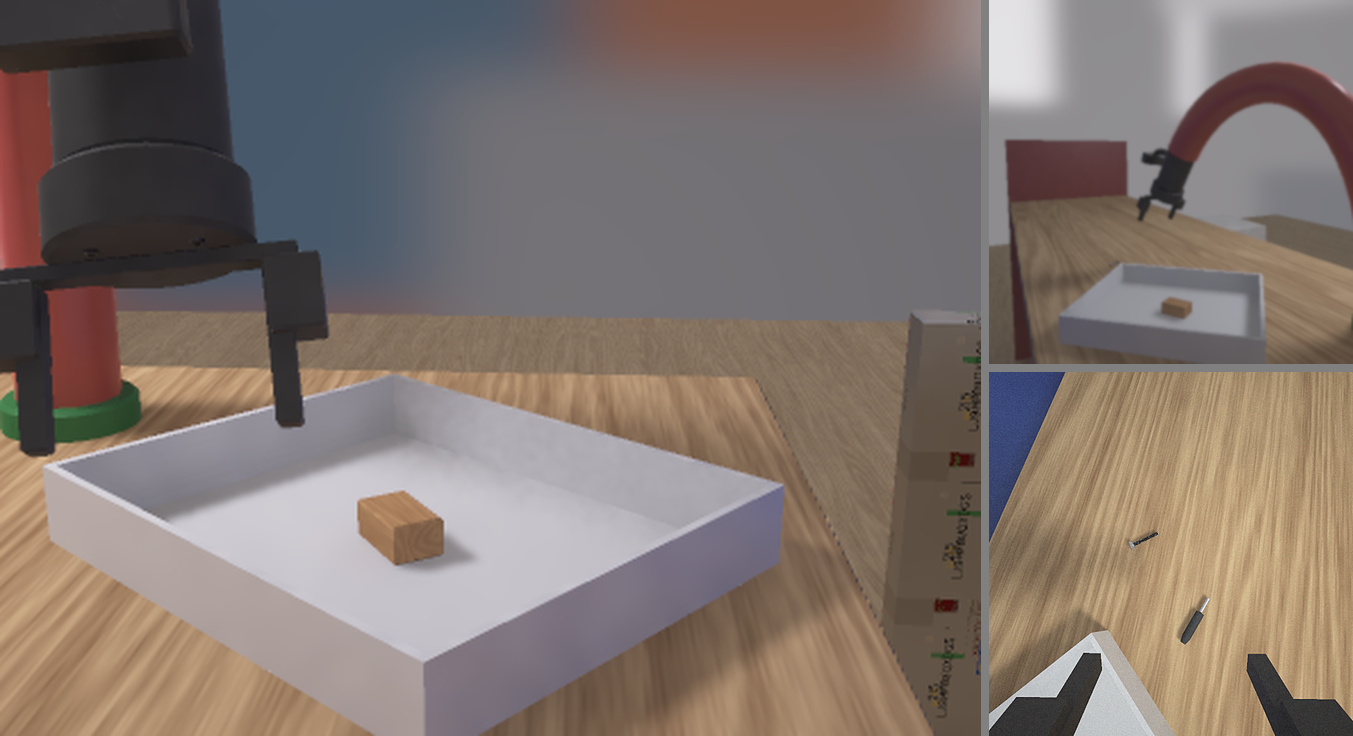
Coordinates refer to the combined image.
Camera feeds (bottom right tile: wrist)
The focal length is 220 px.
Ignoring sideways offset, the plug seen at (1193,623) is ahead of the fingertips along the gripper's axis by 106 mm.
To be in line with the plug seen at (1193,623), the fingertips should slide 21 mm to the right.
